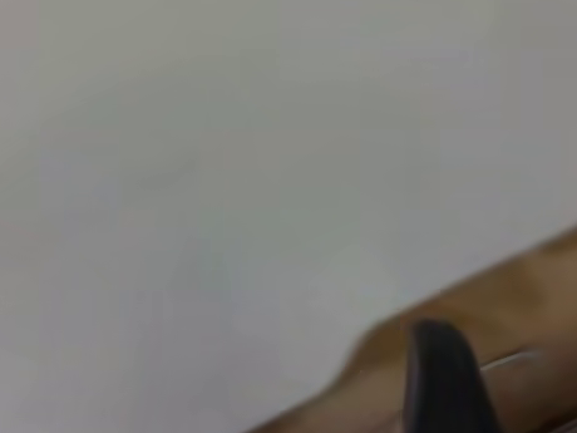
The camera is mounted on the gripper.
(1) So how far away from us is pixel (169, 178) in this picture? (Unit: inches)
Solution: roughly 21.1 in
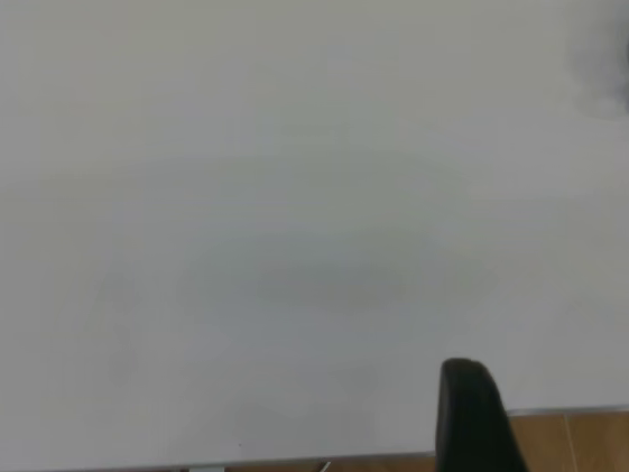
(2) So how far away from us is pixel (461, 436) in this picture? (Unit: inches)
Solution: roughly 3.7 in
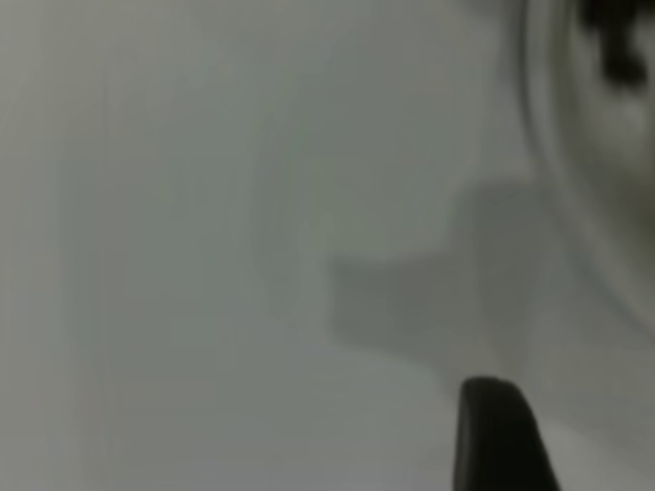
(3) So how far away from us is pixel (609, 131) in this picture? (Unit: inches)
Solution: roughly 7.4 in
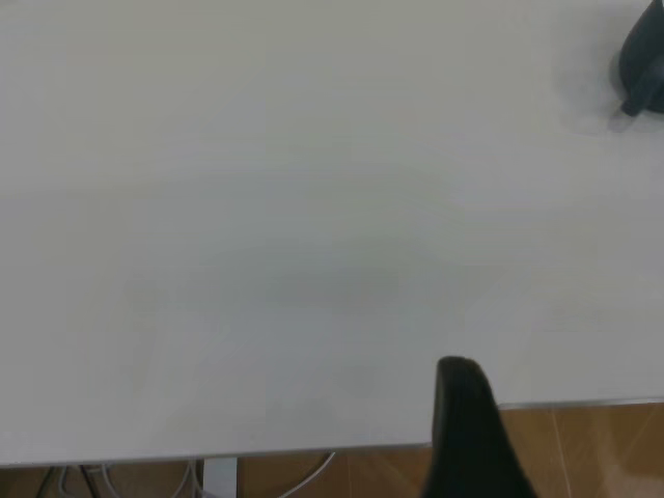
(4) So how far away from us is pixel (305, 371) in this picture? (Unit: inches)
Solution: roughly 18.1 in
